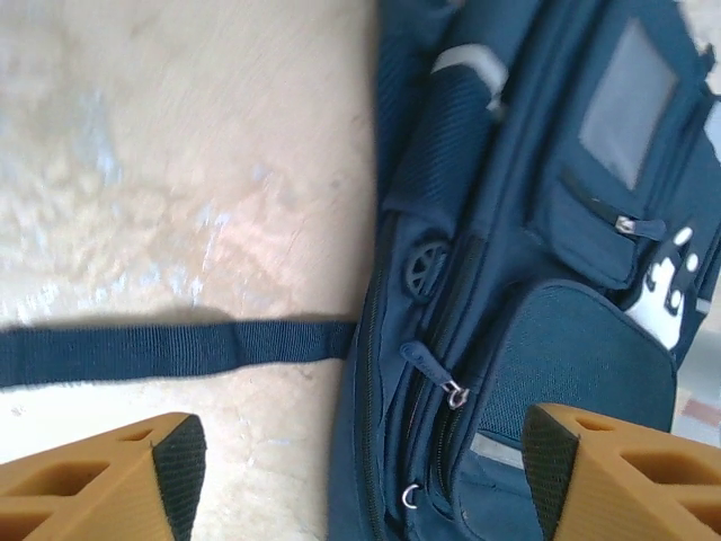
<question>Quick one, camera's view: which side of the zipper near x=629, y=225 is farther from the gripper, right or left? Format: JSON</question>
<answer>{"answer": "right"}</answer>
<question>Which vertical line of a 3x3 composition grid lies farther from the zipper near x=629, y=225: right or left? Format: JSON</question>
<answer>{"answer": "left"}</answer>
